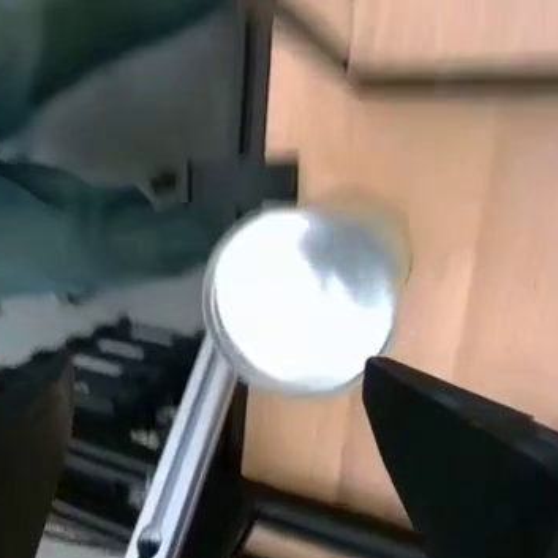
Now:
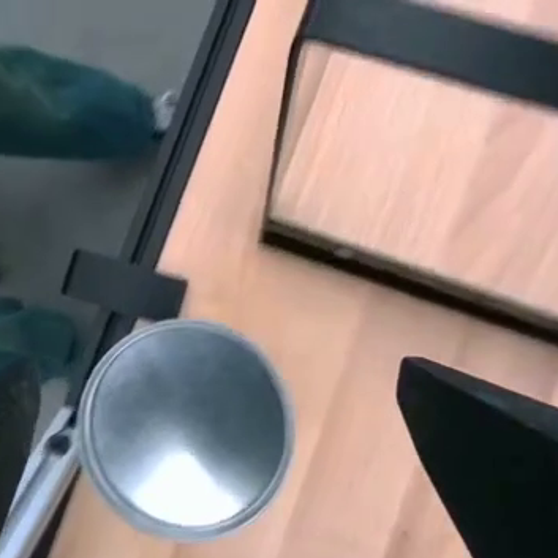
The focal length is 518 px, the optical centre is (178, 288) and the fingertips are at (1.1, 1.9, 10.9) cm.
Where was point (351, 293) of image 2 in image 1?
[480, 107]
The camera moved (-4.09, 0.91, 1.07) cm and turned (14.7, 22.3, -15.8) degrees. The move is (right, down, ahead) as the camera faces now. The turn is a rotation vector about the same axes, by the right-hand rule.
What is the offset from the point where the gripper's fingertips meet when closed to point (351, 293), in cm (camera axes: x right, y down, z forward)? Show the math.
In image 1: (480, 107)
Lens distortion: small
Without the rotation = (480, 107) rotated by (-14.7, -22.3, 15.8) degrees = (260, 309)
Parallax in x = 260 - 351 = -91 px
Pixels from centre = 260 - 178 = 82 px
Depth = (focal length × move right - pixels from centre × move ahead) / parallax = (518 × (-4.09) - 82 × 1.07) / (-91) = (-2118.62 - 87.74) / (-91) = -2206.36 / (-91) = 24.2 cm
Right of the camera = (x - centre x) × depth / focal length = (351 - 178) × 24.2 / 518 = 8.1 cm
Down from the camera = (y - centre y) × depth / focal length = (293 - 288) × 24.2 / 518 = 0.2 cm
From the fingertips = (right, down, depth) - fingertips = (8.1, 0.2, 24.2) - (1.1, 1.9, 10.9) = (7.0, -1.7, 13.3) cm
If I closed now, would that point be between the fingertips? no
